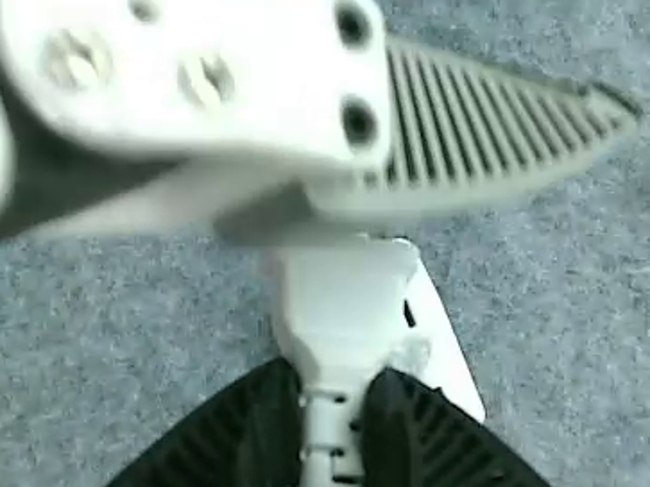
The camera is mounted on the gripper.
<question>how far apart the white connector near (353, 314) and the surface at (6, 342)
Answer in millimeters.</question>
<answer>about 130 millimeters</answer>
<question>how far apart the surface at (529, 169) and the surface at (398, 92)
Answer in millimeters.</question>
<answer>about 23 millimeters</answer>
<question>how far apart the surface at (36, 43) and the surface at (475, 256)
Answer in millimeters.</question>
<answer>about 168 millimeters</answer>
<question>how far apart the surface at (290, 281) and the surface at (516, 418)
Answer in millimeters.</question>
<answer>about 112 millimeters</answer>
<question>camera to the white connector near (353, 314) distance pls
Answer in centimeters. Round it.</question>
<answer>about 13 centimeters</answer>
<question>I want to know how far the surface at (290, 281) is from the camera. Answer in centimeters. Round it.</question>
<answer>about 13 centimeters</answer>
